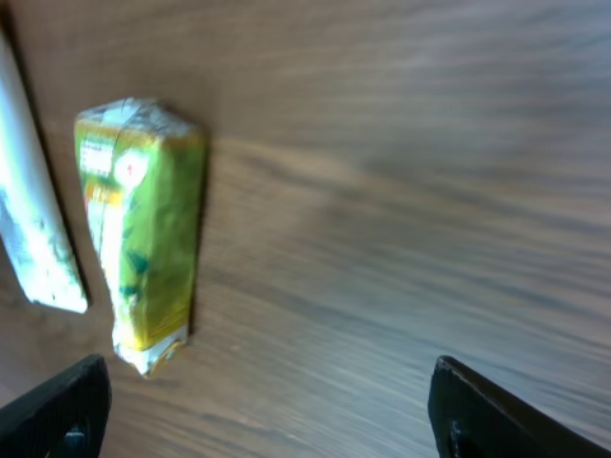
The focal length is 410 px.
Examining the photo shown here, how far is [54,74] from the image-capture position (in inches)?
9.58

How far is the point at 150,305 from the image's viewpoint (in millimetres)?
202

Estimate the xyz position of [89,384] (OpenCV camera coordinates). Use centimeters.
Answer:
(-4.5, 3.3, 8.2)

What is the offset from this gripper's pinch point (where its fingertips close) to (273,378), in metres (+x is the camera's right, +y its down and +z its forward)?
(-0.009, 0.049, 0.136)

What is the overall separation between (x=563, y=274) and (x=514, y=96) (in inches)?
2.62

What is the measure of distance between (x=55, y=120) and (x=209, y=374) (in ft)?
0.629

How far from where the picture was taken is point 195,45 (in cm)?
19.7

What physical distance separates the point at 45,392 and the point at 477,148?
0.504 ft

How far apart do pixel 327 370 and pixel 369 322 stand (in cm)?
3.8

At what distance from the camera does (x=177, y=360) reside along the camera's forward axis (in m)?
0.262

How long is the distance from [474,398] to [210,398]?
216mm

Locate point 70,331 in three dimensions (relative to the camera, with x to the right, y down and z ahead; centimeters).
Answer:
(-18.5, 8.1, 30.8)

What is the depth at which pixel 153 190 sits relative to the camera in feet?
0.585

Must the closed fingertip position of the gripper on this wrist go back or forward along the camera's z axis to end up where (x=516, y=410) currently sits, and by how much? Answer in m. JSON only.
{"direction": "back", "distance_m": 0.024}

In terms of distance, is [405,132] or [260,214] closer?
[405,132]

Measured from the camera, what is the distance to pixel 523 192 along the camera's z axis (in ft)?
0.514

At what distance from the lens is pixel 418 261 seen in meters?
0.179

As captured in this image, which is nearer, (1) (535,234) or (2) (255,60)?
(1) (535,234)

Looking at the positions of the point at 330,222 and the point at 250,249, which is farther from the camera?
the point at 250,249

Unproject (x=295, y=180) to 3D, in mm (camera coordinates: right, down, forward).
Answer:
(-5, -23, 193)

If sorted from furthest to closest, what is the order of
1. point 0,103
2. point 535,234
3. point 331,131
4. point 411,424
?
point 0,103
point 411,424
point 331,131
point 535,234

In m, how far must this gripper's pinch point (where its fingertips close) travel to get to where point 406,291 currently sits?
0.105

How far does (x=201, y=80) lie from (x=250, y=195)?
2.43 inches

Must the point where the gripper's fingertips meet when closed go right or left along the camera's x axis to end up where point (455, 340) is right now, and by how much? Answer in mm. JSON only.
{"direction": "right", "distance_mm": 72}

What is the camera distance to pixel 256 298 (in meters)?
0.221

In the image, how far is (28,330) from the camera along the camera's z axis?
1.105 feet

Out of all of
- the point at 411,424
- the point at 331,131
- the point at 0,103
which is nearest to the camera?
the point at 331,131
